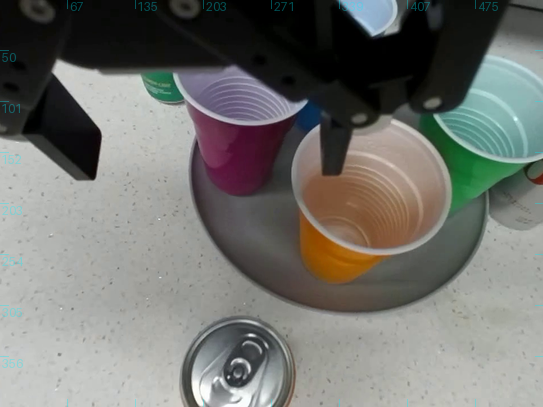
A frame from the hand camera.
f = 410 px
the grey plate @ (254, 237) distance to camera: 34 cm
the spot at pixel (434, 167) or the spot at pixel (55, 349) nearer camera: The spot at pixel (434, 167)
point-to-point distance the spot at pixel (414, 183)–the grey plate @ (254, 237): 14 cm
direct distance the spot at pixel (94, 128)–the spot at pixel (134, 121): 24 cm
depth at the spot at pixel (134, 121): 39 cm
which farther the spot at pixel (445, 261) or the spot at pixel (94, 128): The spot at pixel (445, 261)
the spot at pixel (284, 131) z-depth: 29 cm
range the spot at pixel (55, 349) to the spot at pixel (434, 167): 28 cm
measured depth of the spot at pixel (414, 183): 26 cm
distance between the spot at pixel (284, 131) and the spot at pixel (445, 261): 17 cm
